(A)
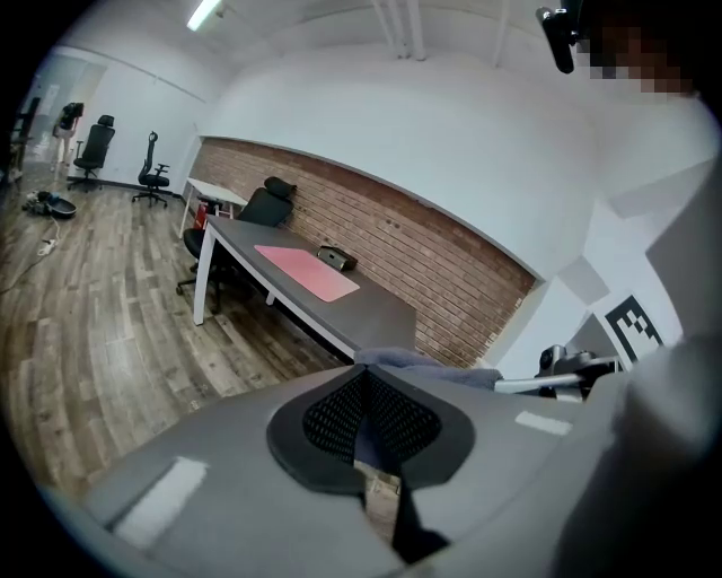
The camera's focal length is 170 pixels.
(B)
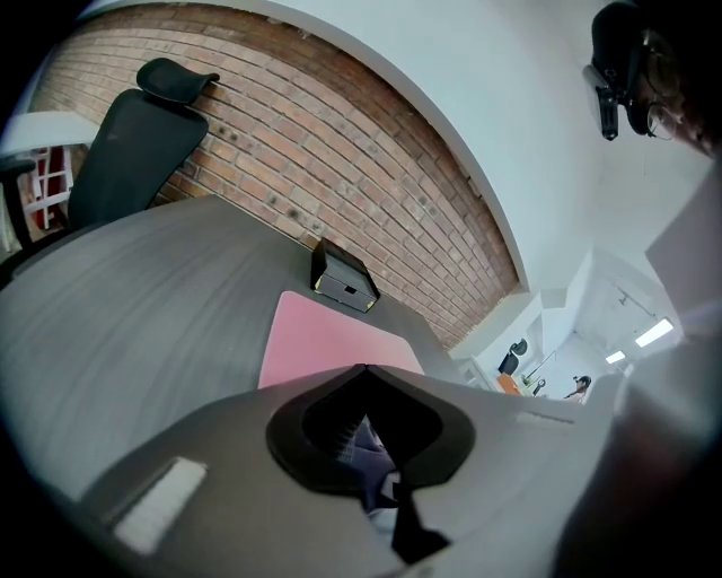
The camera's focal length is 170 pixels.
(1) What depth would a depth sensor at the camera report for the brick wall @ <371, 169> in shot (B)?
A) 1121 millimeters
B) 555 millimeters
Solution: B) 555 millimeters
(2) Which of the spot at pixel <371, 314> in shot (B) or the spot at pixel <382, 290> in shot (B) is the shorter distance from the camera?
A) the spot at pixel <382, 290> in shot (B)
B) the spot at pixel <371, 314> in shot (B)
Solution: B) the spot at pixel <371, 314> in shot (B)
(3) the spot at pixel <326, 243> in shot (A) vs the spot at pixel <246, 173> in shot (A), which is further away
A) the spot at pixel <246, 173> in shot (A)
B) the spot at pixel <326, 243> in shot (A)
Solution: A) the spot at pixel <246, 173> in shot (A)
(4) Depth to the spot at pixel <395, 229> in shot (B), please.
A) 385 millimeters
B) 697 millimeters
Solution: B) 697 millimeters
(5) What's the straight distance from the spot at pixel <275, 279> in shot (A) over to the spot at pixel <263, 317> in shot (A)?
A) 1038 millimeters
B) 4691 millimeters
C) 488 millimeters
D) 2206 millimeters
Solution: A) 1038 millimeters
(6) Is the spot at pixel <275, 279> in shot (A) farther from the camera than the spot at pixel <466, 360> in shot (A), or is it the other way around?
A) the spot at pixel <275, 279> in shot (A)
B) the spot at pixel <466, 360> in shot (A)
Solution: B) the spot at pixel <466, 360> in shot (A)
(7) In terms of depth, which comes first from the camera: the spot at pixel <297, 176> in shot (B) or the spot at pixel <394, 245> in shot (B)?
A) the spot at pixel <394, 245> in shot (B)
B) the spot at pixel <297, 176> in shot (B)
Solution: B) the spot at pixel <297, 176> in shot (B)
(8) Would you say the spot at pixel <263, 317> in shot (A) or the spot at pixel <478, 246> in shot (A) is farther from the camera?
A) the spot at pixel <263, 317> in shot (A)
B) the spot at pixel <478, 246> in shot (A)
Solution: A) the spot at pixel <263, 317> in shot (A)
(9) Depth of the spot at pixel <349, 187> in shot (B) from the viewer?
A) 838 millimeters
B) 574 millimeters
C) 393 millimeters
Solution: B) 574 millimeters
